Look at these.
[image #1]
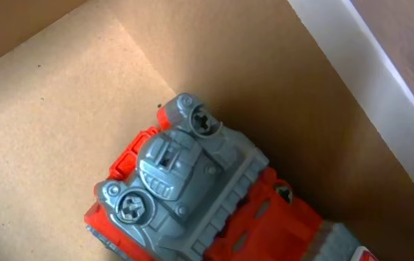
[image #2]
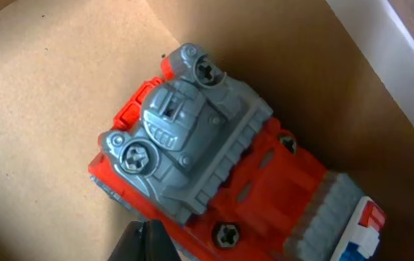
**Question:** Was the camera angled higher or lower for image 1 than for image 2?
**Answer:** Higher

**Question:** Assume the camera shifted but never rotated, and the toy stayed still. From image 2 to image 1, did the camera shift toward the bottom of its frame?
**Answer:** No

